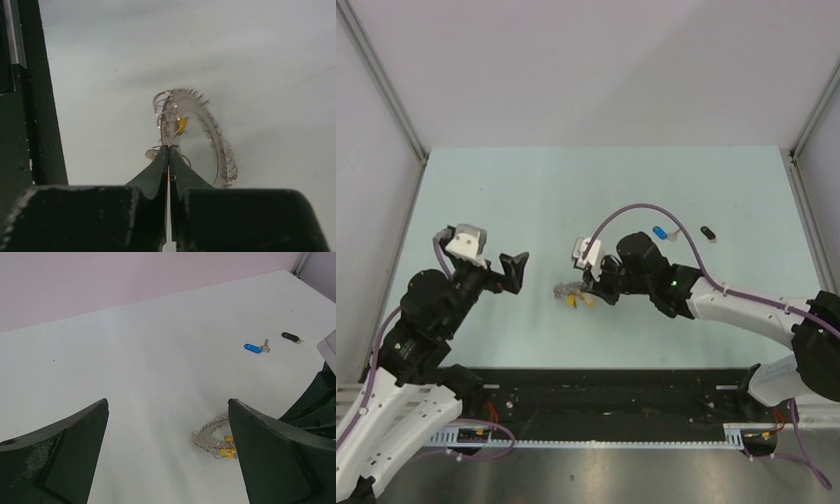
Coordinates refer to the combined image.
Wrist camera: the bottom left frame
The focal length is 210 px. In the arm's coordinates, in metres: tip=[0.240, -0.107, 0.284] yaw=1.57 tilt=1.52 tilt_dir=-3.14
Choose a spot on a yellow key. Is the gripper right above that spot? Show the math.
Yellow key: pixel (226, 452)
Going straight down, the gripper lands at: (169, 479)
Offset right in the picture ≈ 0.112 m
Offset up in the picture ≈ 0.048 m
Picture right, in the arm's axes = (cos(yaw), sin(yaw)) = (cos(1.57), sin(1.57)) = (0.001, 1.000)
Picture up, in the arm's axes = (-sin(yaw), cos(yaw)) = (-1.000, 0.001)
Move = offset right × picture right + offset up × picture up = 0.112 × (0.001, 1.000) + 0.048 × (-1.000, 0.001) = (-0.048, 0.112) m
New position = tip + move = (0.240, -0.107) + (-0.048, 0.112) = (0.192, 0.005) m
Distance to move = √((-0.048)² + 0.112²) = 0.122 m
Lined up (within 0.02 m)? 0.122 ≥ 0.02, so no
